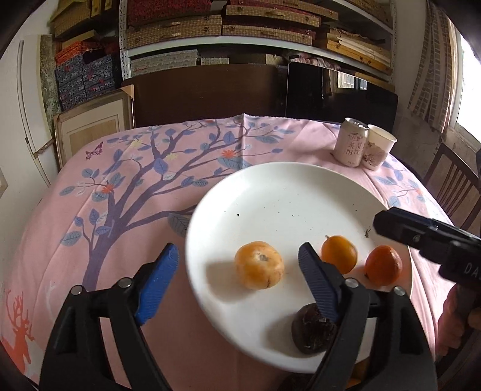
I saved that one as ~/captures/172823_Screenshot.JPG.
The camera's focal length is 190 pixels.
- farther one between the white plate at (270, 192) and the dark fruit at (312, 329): white plate
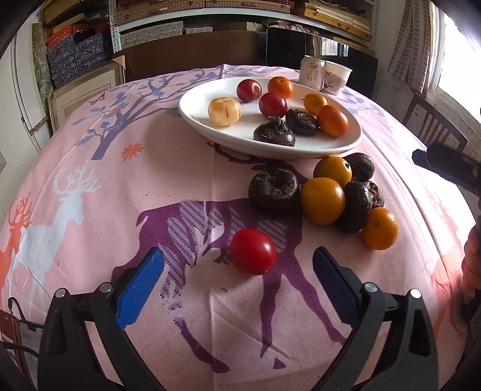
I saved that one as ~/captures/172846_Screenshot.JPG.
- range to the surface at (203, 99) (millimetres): 259
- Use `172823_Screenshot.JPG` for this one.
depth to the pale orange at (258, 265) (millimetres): 136
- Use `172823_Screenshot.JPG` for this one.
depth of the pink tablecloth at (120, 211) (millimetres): 223
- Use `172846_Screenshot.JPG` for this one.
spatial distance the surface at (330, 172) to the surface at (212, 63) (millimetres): 1102
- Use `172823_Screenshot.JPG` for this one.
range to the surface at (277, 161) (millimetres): 323
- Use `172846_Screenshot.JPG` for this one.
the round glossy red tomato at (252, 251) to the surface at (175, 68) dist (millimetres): 1162
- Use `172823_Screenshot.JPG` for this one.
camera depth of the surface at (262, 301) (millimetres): 144
